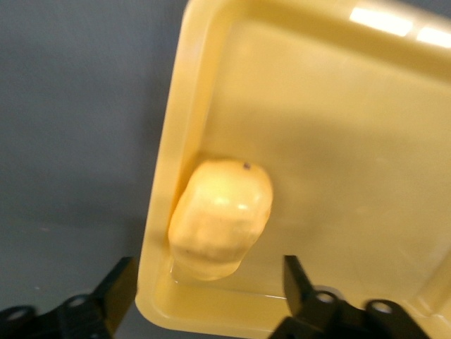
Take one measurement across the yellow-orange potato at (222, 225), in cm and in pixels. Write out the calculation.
Actual size ≈ 5.6 cm
Edge pixels: (177, 204), (256, 241)
Size in pixels = √((256 - 177)² + (241 - 204)²) = 87 px
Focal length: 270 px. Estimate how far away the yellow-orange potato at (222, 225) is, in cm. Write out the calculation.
Depth = focal length × actual size / size in pixels = 270 × 5.6 / 87 = 17.4 cm
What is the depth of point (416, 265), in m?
0.261
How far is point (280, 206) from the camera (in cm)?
22.2
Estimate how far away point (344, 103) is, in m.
0.193
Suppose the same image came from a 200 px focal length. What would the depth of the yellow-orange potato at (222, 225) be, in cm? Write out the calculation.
Depth = focal length × actual size / size in pixels = 200 × 5.6 / 87 = 12.9 cm
